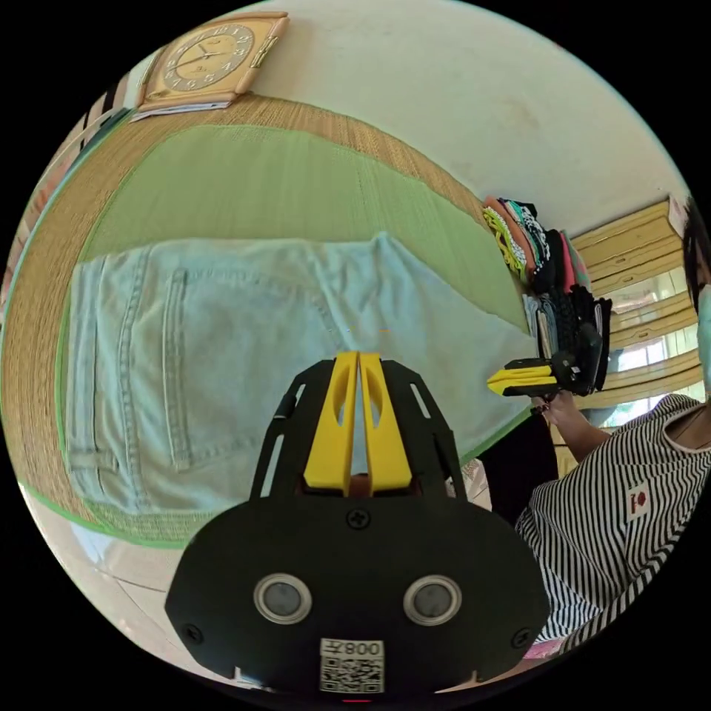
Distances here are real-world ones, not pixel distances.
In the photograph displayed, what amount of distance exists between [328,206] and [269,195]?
0.359 feet

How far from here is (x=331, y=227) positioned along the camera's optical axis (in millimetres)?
316

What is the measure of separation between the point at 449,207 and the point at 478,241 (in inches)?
6.39

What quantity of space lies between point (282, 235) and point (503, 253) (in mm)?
926

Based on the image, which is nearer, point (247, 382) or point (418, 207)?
point (247, 382)

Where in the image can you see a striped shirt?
[622, 526]

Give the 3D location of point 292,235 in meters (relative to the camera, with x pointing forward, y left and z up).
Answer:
(0.278, 0.104, 0.195)

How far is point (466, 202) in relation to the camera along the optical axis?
659 millimetres

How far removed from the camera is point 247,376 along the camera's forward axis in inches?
7.86

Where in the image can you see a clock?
[211, 59]

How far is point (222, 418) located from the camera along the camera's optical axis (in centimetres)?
17.8

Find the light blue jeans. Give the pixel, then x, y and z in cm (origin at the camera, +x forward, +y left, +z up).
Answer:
[237,333], at (19.0, 12.4, 3.0)

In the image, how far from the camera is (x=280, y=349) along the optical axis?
0.224 meters

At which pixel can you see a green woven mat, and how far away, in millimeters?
(259, 185), 258 millimeters

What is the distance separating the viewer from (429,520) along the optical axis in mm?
46

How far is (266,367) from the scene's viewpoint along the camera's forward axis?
0.214 meters

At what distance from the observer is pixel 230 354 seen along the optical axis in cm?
18.6

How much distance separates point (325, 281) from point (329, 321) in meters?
0.053

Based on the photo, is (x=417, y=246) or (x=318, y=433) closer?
(x=318, y=433)

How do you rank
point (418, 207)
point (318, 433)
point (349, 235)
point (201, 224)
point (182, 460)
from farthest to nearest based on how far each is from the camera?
point (418, 207) > point (349, 235) > point (201, 224) > point (182, 460) > point (318, 433)

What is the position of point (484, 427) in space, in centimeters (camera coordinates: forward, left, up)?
(39.5, -27.3, -14.1)
